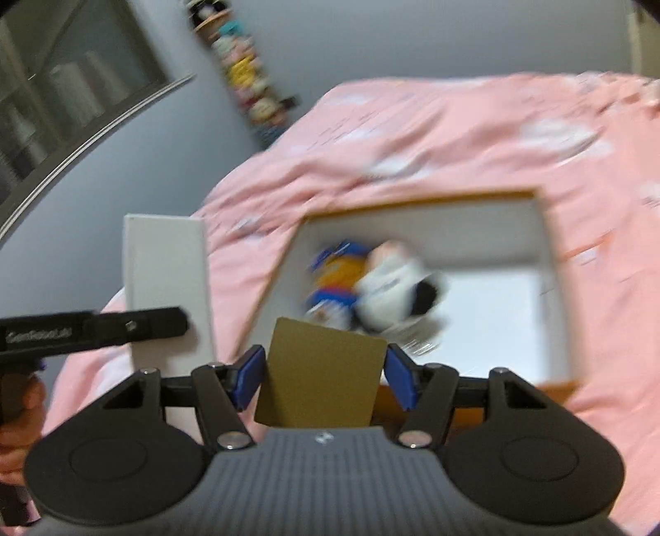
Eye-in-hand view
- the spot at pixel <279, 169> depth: 0.573 m
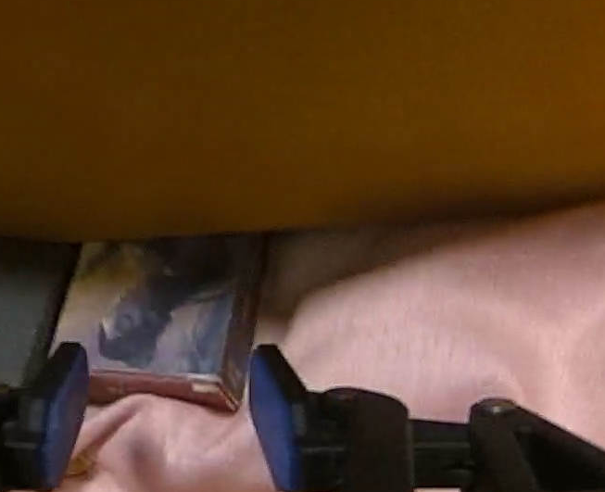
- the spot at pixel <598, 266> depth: 0.174 m
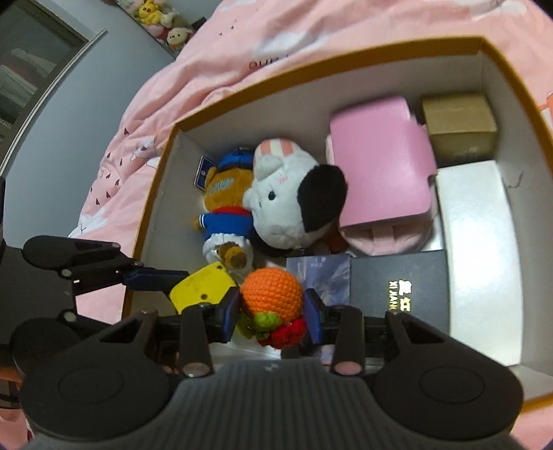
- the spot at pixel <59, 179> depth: 1.007 m
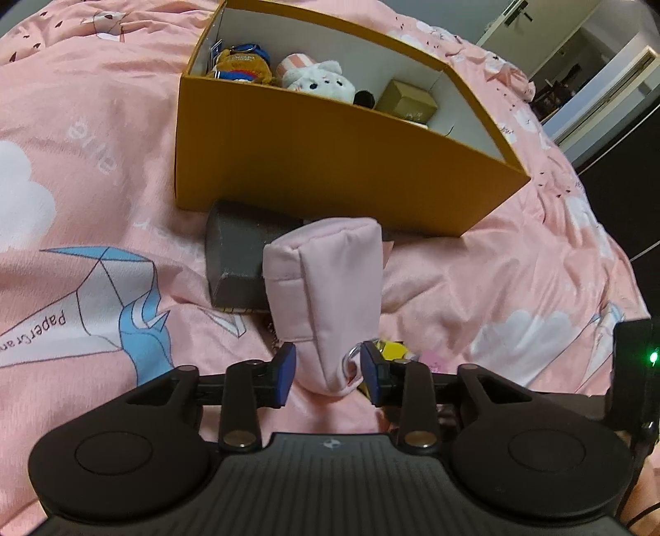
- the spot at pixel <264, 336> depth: 0.201 m
